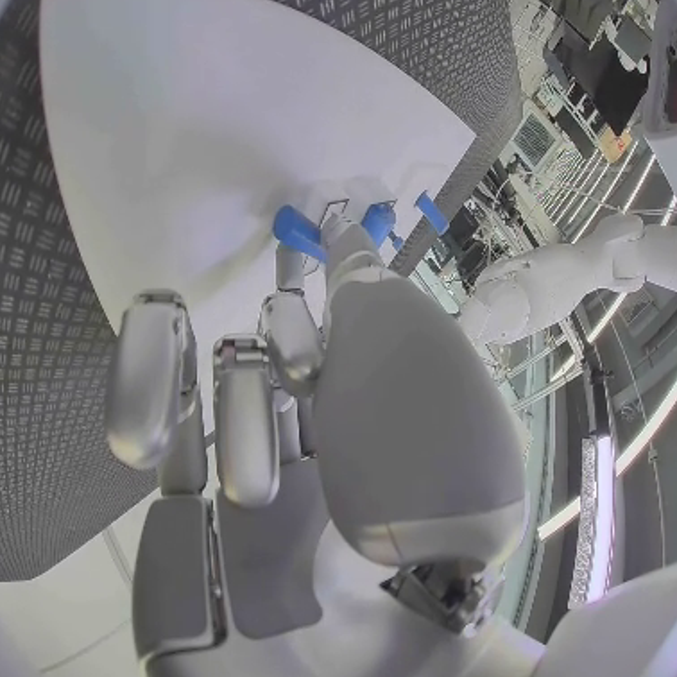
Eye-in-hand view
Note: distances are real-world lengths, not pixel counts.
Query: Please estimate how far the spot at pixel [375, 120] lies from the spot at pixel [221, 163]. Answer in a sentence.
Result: The distance separating the spot at pixel [375, 120] and the spot at pixel [221, 163] is roughly 9.0 cm.
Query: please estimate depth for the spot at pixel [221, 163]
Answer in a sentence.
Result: Judging by eye, the spot at pixel [221, 163] is 7.5 cm from the camera.
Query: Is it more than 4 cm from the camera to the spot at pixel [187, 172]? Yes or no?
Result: Yes.
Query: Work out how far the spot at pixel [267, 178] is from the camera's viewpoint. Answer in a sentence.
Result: The spot at pixel [267, 178] has a depth from the camera of 9.6 cm.
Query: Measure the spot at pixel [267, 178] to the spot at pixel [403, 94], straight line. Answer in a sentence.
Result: The distance of the spot at pixel [267, 178] from the spot at pixel [403, 94] is about 9.5 cm.
